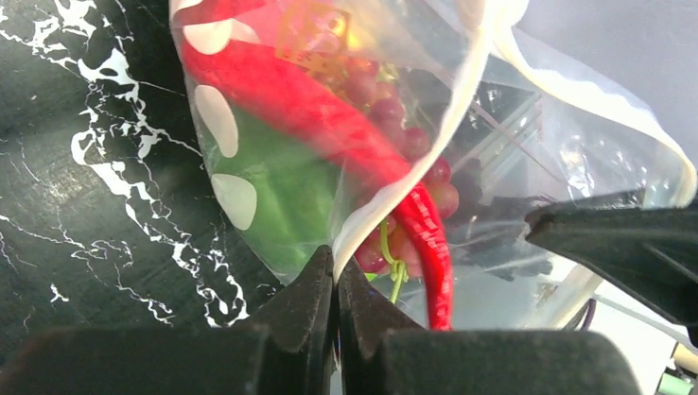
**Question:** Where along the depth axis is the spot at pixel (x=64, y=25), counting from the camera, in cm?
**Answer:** Estimated at 23.0 centimetres.

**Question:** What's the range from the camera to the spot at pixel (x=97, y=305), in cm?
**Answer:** Its depth is about 27.8 centimetres.

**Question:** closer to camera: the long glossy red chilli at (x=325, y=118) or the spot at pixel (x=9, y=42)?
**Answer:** The long glossy red chilli at (x=325, y=118) is closer.

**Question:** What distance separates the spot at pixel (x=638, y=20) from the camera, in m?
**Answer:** It's roughly 0.513 metres from the lens.

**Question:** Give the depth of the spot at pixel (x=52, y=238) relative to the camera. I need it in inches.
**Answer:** About 9.8 inches.

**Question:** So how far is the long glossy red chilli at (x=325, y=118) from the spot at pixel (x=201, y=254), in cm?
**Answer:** Around 21.3 centimetres, point to point.

